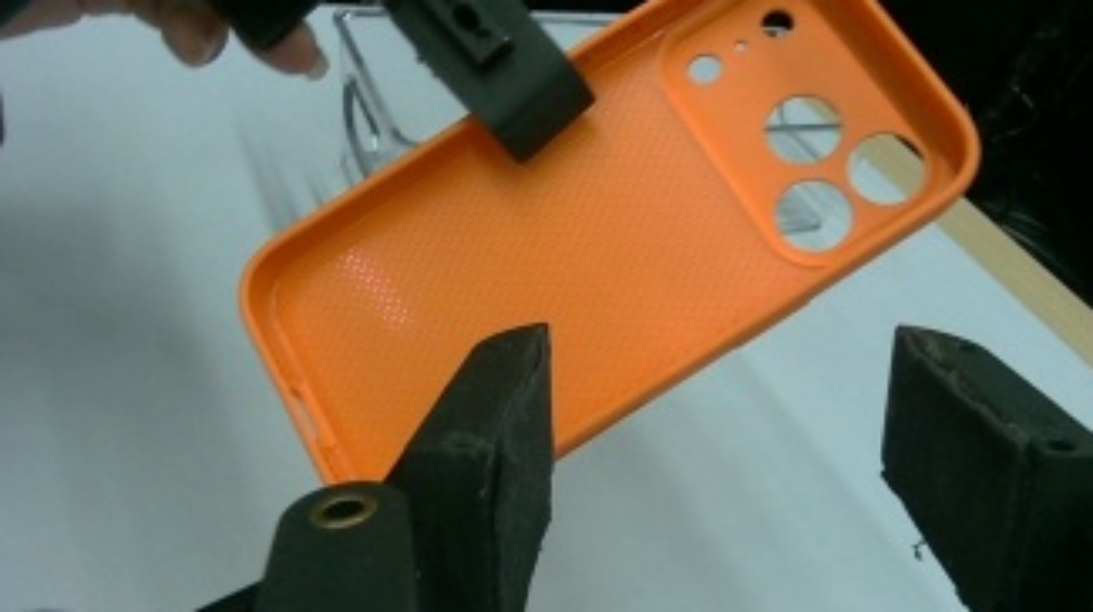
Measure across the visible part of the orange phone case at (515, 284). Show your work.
Physical span ≈ 15.4 cm
Opposite edges: (296, 424), (901, 41)
Apparent span = sqrt((901 - 296)^2 + (424 - 41)^2) = 716 px
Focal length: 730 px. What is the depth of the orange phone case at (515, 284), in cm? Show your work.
Depth = focal length * physical span / apparent span = 730 * 15.4 / 716 = 15.7 cm
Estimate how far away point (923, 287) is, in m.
0.420
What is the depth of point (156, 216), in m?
0.292
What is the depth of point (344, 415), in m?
0.159
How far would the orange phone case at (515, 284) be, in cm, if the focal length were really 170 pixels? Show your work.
Depth = focal length * physical span / apparent span = 170 * 15.4 / 716 = 3.7 cm
